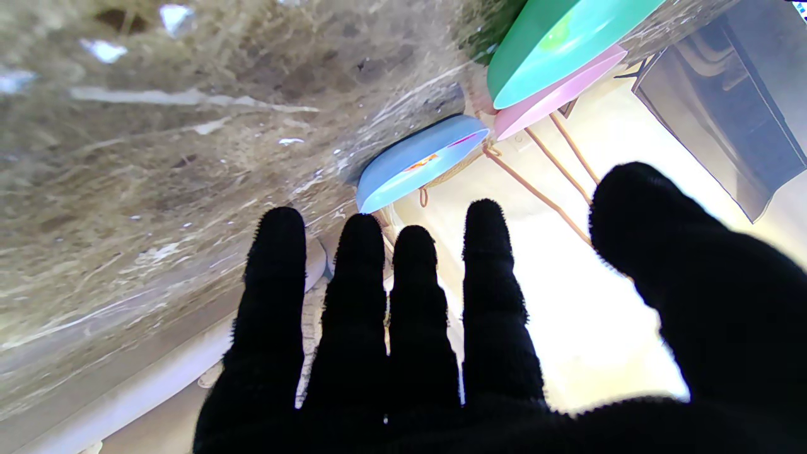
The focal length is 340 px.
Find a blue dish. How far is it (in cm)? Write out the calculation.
Position in the image: (430, 152)
Opposite edges: (356, 194), (483, 123)
Size in pixels = sqrt((483 - 356)^2 + (194 - 123)^2) = 145 px
Actual size: about 12.0 cm
Distance = focal length * actual size / size in pixels = 340 * 12.0 / 145 = 28.1 cm
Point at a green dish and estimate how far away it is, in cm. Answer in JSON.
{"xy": [536, 38], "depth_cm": 16.4}
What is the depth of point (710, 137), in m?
0.737
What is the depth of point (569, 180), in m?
0.708
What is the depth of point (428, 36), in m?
0.150
